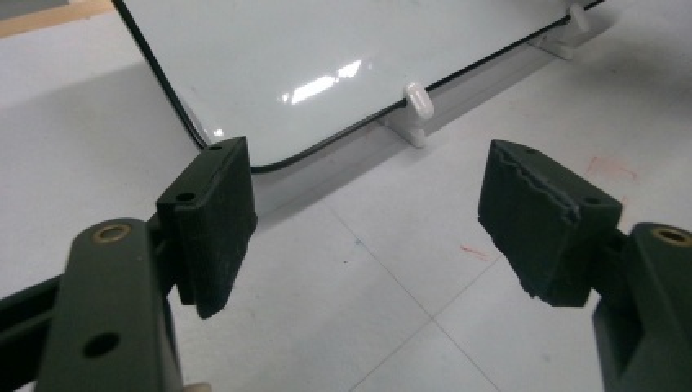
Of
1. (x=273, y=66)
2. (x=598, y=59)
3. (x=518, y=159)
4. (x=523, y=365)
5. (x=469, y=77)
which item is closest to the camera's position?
(x=518, y=159)

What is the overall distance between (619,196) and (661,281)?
6.80 inches

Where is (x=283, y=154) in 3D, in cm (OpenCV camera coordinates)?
(-2.9, -2.0, 16.9)

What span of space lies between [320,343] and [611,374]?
0.338ft

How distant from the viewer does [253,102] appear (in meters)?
0.165

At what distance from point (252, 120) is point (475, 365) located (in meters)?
0.142

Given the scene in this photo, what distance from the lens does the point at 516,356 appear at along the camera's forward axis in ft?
0.470

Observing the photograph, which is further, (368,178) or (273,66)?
(368,178)

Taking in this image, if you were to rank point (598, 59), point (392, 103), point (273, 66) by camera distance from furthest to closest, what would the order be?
point (598, 59), point (392, 103), point (273, 66)

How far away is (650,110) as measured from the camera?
246 millimetres

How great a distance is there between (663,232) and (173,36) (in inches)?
7.00

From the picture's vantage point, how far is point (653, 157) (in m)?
0.217

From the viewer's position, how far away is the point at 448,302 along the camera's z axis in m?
0.157

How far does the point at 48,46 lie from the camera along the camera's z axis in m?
0.290

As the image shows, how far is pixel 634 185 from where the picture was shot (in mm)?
203

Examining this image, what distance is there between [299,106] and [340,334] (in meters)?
0.107

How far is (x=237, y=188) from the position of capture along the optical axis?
0.098m

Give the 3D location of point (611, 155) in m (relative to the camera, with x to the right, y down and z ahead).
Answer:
(0.165, -0.024, 0.217)

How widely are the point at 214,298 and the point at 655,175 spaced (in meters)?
0.251

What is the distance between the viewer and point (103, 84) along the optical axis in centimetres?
25.8

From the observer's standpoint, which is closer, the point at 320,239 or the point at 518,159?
the point at 518,159

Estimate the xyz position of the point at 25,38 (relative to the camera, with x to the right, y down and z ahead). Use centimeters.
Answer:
(-26.8, -13.2, 29.6)

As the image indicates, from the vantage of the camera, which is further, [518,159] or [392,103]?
[392,103]
